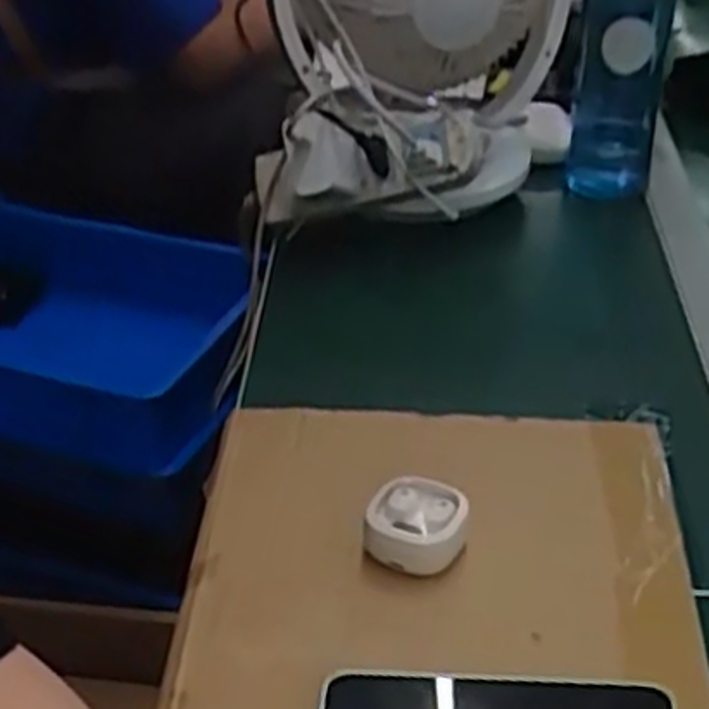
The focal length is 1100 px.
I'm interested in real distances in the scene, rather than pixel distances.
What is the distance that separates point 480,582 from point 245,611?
12.0 cm

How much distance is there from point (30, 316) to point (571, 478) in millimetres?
845

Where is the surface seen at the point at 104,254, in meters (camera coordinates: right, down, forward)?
(-0.272, -0.105, 1.255)

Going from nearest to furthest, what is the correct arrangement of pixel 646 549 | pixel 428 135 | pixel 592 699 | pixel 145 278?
pixel 592 699, pixel 646 549, pixel 428 135, pixel 145 278

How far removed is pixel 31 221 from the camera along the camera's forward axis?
128.5cm

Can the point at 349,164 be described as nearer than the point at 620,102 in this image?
Yes

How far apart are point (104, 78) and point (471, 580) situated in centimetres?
112.8

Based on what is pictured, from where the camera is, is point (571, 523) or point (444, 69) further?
point (444, 69)

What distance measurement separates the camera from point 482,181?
0.936 m

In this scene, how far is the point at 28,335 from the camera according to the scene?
4.285 feet

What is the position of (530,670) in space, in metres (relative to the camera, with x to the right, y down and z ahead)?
(0.082, 0.146, 0.495)

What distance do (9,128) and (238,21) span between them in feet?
1.561

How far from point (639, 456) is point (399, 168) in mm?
322

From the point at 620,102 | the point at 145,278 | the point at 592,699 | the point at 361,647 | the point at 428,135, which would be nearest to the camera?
the point at 592,699

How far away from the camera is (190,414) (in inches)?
38.97

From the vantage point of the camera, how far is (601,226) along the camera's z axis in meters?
0.935

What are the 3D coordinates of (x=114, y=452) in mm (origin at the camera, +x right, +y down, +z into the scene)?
(-218, 91, 1018)

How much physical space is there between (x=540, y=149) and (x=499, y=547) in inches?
22.10

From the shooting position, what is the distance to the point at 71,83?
157.9 centimetres

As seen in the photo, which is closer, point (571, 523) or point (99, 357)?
point (571, 523)

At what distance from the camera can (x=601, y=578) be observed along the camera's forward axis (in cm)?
55.4

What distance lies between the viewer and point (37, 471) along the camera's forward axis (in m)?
1.128

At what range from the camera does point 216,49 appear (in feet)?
4.749
